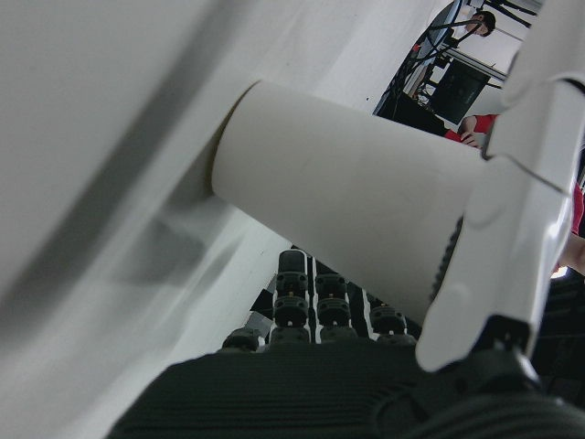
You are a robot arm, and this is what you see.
* **foreground pick, point (305, 386) vs point (439, 206):** point (305, 386)
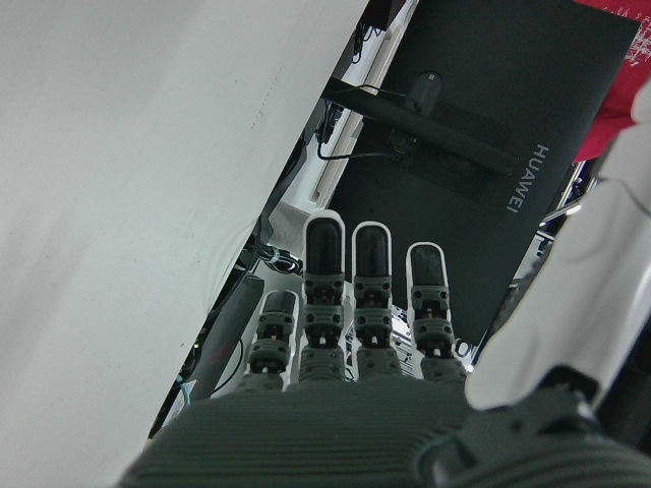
* **foreground pick, point (137, 200) vs point (484, 70):** point (137, 200)
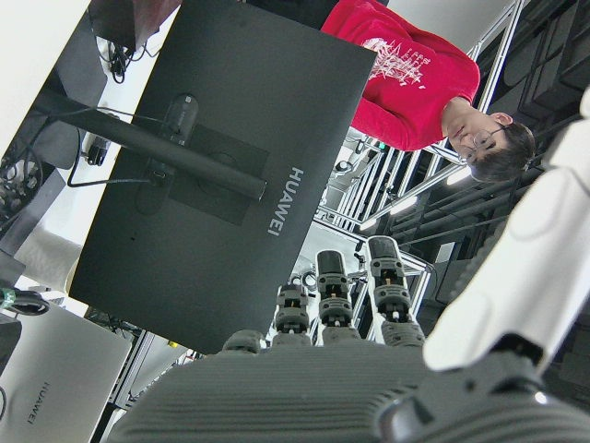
* **foreground pick, point (562, 229) vs point (194, 273):** point (562, 229)
